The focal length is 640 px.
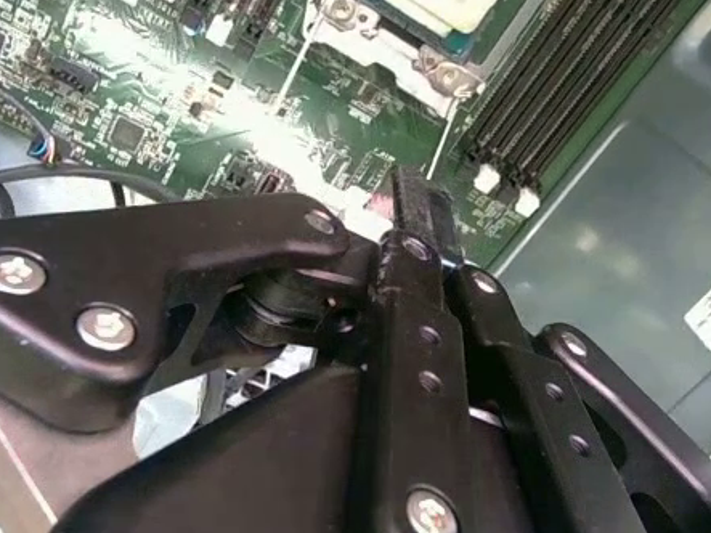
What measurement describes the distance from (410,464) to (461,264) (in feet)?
0.244

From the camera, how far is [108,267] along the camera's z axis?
7.9 cm

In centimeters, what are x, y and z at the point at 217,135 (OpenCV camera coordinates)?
(-5.6, -5.3, 25.7)

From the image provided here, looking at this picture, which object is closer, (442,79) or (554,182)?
(442,79)

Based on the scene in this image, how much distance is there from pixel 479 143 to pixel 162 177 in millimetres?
132

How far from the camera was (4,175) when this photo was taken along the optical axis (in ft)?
0.811

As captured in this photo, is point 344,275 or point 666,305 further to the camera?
point 666,305

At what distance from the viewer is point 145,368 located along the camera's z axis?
70 millimetres

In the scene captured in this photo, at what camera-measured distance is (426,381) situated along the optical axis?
0.084 m

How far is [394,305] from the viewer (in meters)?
0.097

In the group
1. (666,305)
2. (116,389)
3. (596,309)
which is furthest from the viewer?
(596,309)

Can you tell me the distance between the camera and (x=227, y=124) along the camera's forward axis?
0.255 m

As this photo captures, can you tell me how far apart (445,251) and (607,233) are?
0.381ft

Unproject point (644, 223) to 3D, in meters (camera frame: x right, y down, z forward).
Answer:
(0.099, -0.015, 0.214)

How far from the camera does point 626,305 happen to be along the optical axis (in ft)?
0.668

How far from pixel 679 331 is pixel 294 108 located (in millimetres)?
160

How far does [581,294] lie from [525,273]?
0.041m

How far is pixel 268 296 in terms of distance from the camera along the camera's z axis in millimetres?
110

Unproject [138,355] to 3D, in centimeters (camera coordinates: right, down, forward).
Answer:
(-2.4, 1.0, 7.0)

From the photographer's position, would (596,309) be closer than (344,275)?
No

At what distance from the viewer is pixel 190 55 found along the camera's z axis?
240 mm

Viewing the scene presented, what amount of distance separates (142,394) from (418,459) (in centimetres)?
3.2

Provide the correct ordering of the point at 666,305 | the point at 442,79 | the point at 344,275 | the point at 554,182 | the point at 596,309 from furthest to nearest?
the point at 554,182, the point at 442,79, the point at 596,309, the point at 666,305, the point at 344,275
